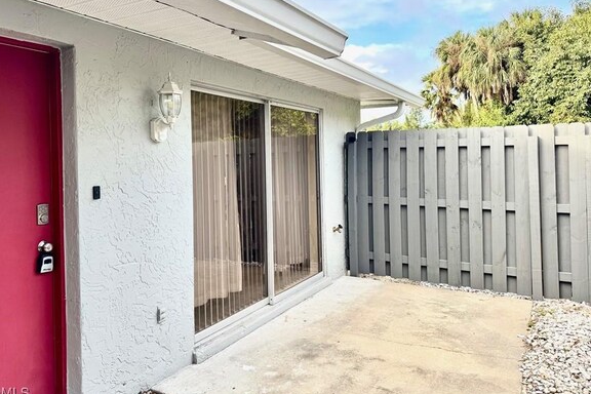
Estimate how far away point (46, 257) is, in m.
3.096
